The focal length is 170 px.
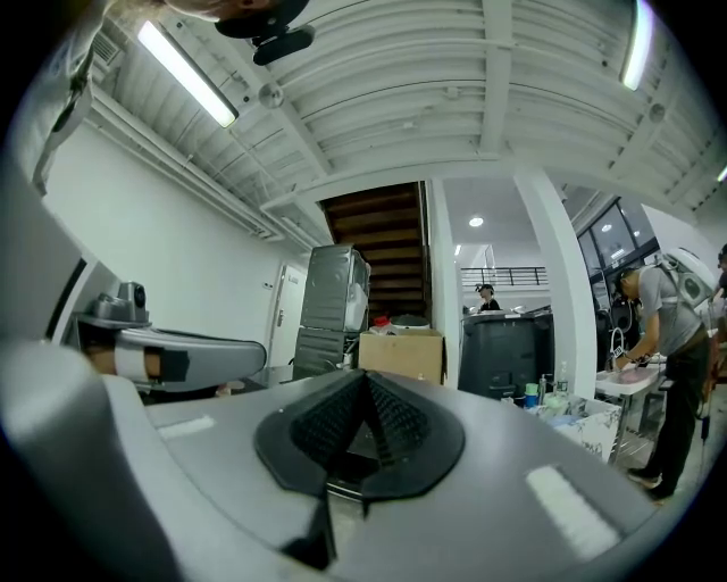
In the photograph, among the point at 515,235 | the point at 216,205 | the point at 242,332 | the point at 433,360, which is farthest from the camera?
the point at 515,235

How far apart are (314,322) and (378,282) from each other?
153.2 centimetres

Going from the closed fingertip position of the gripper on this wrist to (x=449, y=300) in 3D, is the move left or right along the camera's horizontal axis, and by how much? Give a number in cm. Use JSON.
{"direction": "right", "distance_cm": 58.7}

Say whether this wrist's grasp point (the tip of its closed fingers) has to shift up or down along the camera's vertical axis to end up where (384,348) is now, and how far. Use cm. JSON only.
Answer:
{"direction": "down", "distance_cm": 31.9}

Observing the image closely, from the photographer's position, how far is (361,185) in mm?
1653

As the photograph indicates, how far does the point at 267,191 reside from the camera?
6.497 ft

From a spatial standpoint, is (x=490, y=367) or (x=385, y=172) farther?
(x=385, y=172)

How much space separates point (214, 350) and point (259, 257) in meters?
3.107

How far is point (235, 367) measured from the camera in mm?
100

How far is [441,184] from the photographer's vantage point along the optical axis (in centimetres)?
145.0

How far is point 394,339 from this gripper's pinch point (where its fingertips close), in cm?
93.6

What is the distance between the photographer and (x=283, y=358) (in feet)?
9.510

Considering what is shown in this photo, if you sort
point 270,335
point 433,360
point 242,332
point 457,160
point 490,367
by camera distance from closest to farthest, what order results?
point 433,360 < point 490,367 < point 457,160 < point 242,332 < point 270,335

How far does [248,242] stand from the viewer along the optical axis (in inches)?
94.03

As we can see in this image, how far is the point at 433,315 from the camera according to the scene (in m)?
2.545

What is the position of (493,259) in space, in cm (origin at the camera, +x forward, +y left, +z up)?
(548.5, -464.0, 100.2)

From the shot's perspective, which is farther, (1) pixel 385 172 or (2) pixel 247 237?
(2) pixel 247 237

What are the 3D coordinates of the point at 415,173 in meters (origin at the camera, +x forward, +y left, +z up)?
(1.445, -0.453, 1.092)

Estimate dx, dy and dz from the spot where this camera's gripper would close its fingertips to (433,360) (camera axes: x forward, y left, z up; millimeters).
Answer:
(801, -383, -374)

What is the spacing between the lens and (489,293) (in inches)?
82.83

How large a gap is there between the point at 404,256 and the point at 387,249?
0.883 ft

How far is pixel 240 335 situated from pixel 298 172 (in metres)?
2.441

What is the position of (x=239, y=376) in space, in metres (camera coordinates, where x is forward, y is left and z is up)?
(0.102, 0.096, -0.067)

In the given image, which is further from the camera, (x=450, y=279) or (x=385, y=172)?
(x=385, y=172)

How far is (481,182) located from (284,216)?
14.361 ft

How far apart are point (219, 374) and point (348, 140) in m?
1.953

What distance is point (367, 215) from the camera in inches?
84.07
